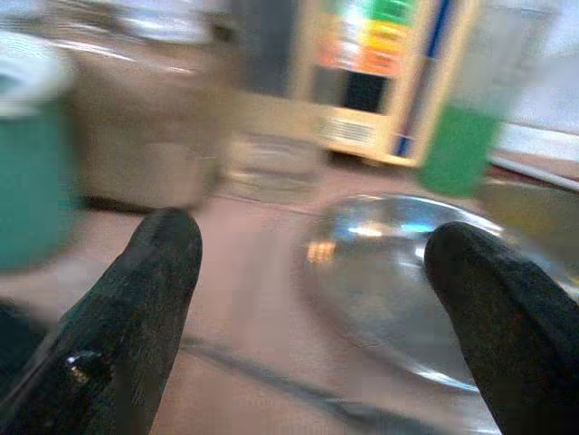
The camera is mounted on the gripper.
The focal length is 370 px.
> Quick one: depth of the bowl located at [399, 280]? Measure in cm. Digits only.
23.3
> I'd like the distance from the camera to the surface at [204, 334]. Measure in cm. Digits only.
18.0
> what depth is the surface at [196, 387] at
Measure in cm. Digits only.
15.8
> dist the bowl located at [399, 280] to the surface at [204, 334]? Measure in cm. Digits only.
12.6
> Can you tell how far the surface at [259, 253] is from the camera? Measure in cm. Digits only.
23.5
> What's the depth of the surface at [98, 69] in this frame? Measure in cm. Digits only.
19.8
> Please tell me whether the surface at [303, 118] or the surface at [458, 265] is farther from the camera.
surface at [303, 118]
